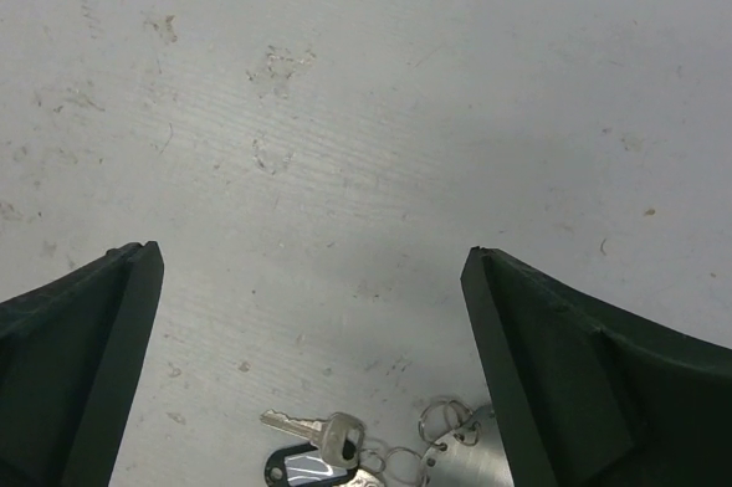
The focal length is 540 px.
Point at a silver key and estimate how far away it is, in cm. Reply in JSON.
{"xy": [342, 427], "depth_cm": 27.2}
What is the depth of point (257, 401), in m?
0.277
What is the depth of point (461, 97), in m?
0.279
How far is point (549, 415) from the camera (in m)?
0.098
